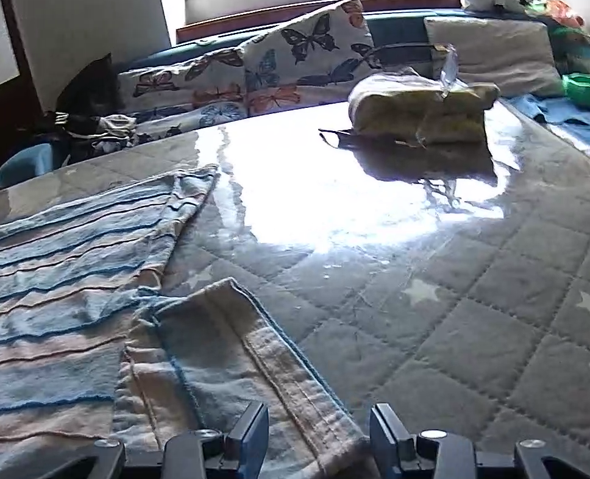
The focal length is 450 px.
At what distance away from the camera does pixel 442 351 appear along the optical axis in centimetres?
21.1

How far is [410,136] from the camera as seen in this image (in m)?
0.445

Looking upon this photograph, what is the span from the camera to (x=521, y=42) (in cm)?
174.4

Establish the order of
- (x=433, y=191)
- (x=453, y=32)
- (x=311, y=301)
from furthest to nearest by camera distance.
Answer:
(x=453, y=32) → (x=433, y=191) → (x=311, y=301)

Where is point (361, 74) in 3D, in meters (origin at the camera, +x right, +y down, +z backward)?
(0.273, -0.719, -1.849)

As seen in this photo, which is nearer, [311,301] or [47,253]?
[311,301]

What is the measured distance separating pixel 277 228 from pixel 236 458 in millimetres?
255

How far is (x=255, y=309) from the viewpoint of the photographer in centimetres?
24.3

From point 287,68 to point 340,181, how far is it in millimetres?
1611

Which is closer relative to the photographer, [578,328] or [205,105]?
[578,328]

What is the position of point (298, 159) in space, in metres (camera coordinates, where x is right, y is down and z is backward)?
(0.003, -0.082, -0.457)

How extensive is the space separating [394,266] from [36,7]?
96.34 inches

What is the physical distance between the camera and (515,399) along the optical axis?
179mm

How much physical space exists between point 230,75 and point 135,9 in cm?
66.5

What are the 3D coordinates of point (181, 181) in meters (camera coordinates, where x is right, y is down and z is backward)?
(-0.114, -0.060, -0.445)

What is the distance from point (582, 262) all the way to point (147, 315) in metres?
0.272

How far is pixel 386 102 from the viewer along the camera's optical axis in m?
0.448

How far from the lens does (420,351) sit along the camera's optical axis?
214 millimetres

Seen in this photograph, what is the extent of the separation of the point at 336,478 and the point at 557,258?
20.0 cm

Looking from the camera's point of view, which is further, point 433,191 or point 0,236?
point 0,236

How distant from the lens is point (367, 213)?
0.338 metres

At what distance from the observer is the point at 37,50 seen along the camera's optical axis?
6.438 ft

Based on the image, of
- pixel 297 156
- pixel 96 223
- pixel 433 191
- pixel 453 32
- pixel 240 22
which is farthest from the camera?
pixel 240 22
